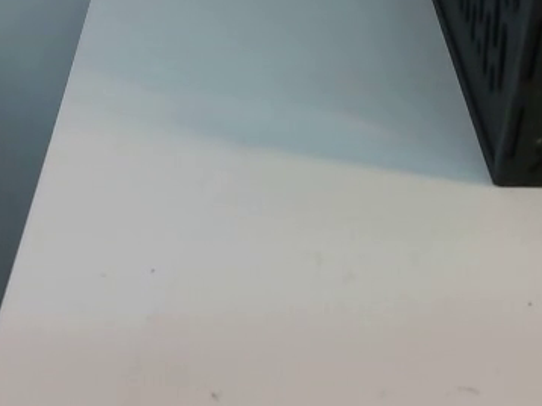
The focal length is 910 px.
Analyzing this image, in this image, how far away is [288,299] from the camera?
34.3cm

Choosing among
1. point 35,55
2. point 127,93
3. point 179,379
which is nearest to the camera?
point 179,379

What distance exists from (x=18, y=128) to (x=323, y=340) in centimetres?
47.3

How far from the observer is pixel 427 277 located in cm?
35.1

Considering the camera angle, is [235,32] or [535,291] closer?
[535,291]

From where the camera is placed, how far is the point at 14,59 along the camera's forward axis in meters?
0.689

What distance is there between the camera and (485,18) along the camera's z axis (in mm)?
409

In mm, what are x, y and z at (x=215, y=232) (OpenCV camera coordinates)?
(-22, 12, 370)

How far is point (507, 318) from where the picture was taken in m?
0.335

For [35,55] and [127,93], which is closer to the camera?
[127,93]

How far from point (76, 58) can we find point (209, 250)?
0.544ft

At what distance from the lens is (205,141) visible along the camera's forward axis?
1.370 ft

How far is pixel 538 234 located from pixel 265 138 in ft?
0.420

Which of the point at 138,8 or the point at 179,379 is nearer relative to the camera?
the point at 179,379

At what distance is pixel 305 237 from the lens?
368 millimetres

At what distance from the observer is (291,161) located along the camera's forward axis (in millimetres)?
407

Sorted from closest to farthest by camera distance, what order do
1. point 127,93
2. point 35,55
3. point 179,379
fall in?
1. point 179,379
2. point 127,93
3. point 35,55

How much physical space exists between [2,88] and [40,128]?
4.5cm

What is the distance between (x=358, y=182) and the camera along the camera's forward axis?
15.51 inches

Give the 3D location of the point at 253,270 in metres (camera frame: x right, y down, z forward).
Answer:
(-0.007, 0.026, 0.354)

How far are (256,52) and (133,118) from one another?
8.3cm

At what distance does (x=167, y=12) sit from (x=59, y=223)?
0.176 meters

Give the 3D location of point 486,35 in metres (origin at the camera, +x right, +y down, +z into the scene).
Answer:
(0.097, -0.075, 0.407)
